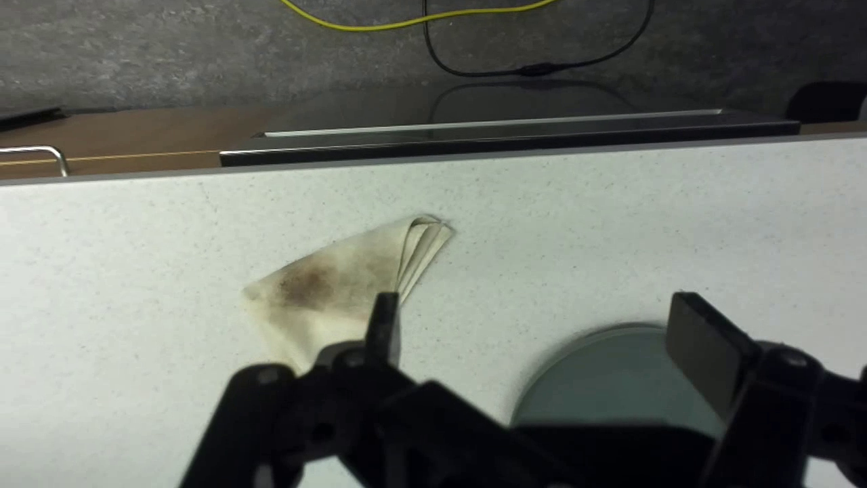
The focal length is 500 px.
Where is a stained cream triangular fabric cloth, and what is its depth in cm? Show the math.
Position in the image: (339, 279)
Edges: (262, 334), (449, 241)
Apparent span = sqrt((449 - 262)**2 + (334 - 241)**2) = 209 px
Physical span ~ 19.5 cm
Distance from the camera = focal length * physical span / apparent span = 500 * 19.5 / 209 = 46.7 cm
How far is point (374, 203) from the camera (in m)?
0.451
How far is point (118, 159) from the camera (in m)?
0.571
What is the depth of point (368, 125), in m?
0.616
